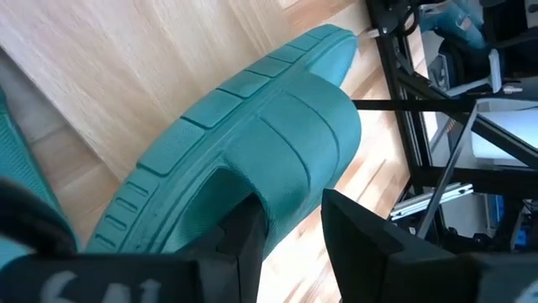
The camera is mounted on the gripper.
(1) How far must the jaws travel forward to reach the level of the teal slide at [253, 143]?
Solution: 0.3 inches.
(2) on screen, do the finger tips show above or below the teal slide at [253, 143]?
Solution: Below.
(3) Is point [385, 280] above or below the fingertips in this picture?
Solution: Below.
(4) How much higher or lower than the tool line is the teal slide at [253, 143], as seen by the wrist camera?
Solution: Up 0.8 inches.
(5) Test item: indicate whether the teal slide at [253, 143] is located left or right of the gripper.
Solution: Left.
